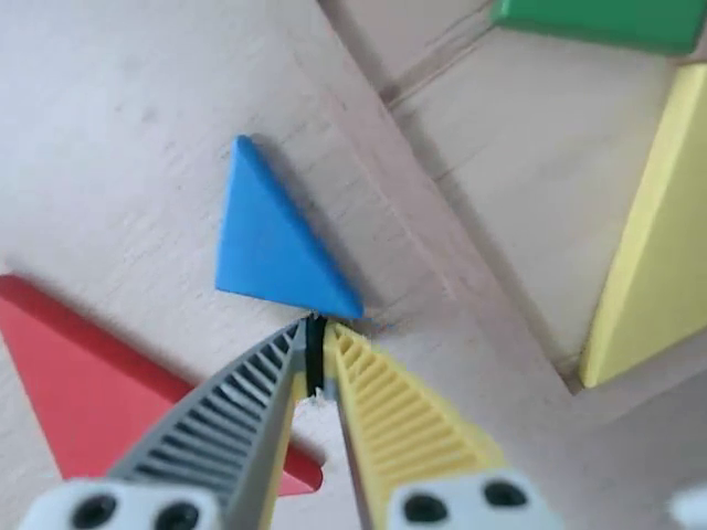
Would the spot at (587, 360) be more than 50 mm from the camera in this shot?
Yes

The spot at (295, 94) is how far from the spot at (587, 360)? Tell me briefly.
Somewhere around 89 mm.

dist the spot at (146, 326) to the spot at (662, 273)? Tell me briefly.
Estimated: 120 mm.

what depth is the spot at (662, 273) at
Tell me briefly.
Somewhere near 108 mm.

